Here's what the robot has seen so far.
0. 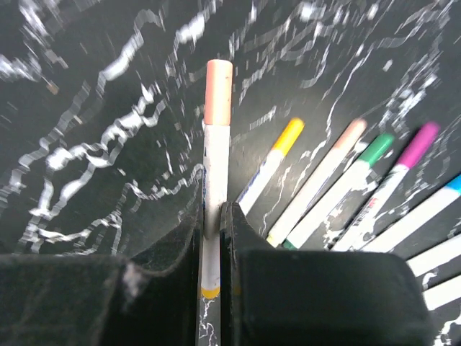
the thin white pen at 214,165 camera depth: 137 mm
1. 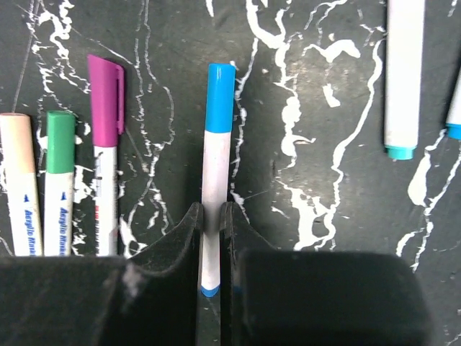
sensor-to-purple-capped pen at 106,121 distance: 134 mm
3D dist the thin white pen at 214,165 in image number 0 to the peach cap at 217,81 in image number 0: 40 mm
